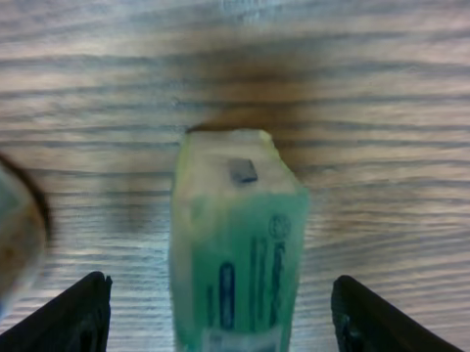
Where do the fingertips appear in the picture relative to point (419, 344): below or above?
Above
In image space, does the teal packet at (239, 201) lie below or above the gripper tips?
Above
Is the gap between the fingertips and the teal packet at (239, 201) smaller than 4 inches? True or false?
True
